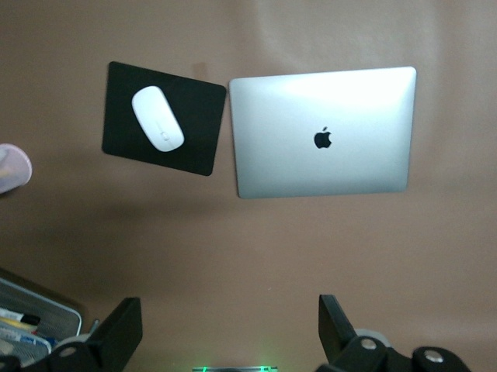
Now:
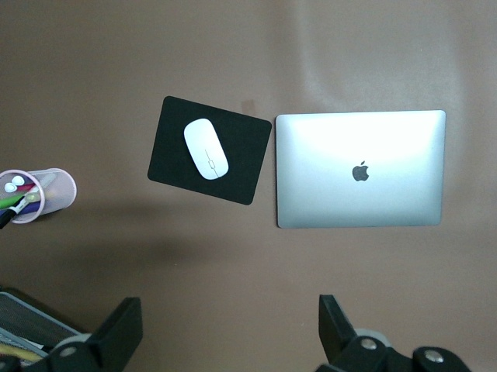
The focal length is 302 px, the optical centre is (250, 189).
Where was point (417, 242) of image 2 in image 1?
[382, 209]
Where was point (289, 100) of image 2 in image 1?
[244, 61]
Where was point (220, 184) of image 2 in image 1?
[176, 155]
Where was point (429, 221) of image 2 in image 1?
[395, 187]
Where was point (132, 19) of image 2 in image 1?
out of view
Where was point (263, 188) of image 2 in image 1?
[222, 158]
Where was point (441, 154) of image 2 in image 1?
[410, 116]
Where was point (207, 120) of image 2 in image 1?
[157, 88]
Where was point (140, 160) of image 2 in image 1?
[92, 133]
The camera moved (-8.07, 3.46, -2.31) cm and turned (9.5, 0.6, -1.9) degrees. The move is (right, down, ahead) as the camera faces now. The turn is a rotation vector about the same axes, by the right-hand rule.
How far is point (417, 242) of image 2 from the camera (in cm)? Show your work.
Match in image 1: (382, 209)
Lens distortion: small
With the camera's turn undone = (382, 209) rotated by (-9.5, -0.6, 1.9) degrees = (380, 265)
Parallax in x = 380 - 417 = -37 px
Pixels from centre = 380 - 250 = 130 px
Depth = (focal length · move right - pixels from centre · move ahead) / parallax = (302 · (-8.07) - 130 · (-2.31)) / (-37) = (-2437.14 - (-300.3)) / (-37) = -2136.84 / (-37) = 57.8 cm
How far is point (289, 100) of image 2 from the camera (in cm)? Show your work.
Match in image 1: (244, 61)
Lens distortion: small
With the camera's turn undone = (244, 61) rotated by (-9.5, -0.6, 1.9) degrees = (244, 116)
Parallax in x = 244 - 289 = -45 px
Pixels from centre = 244 - 250 = -6 px
Depth = (focal length · move right - pixels from centre · move ahead) / parallax = (302 · (-8.07) - (-6) · (-2.31)) / (-45) = (-2437.14 - 13.86) / (-45) = -2451 / (-45) = 54.5 cm
